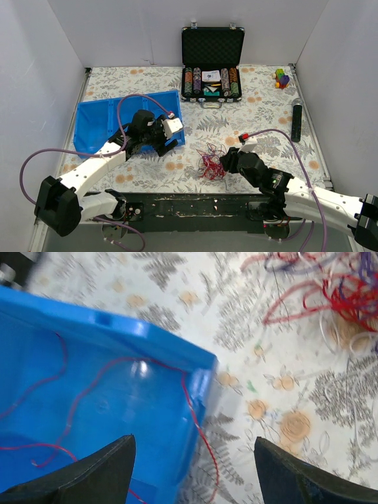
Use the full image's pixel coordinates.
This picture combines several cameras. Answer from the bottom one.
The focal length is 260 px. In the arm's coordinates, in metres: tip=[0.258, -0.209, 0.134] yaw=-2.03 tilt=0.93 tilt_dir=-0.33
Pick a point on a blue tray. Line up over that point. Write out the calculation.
Blue tray: at (156, 344)
Going straight down, the gripper lands at: (215, 434)
Gap right in the image ~ -0.027 m
Gap up in the image ~ 0.061 m
Image right, in the arm's axes = (cos(yaw), sin(yaw)) = (cos(-2.03), sin(-2.03)) = (-0.443, -0.896)
Image up, in the arm's axes = (-sin(yaw), cos(yaw)) = (0.896, -0.443)
Move = gap right * image right + gap up * image up = -0.027 * (-0.443, -0.896) + 0.061 * (0.896, -0.443) = (0.067, -0.003) m
Target = tip + move = (0.258, -0.209) + (0.067, -0.003) = (0.325, -0.212) m
Length of the move = sqrt(0.067**2 + (-0.003)**2) = 0.067 m
Lined up already (within 0.02 m)? 0.067 >= 0.02, so no
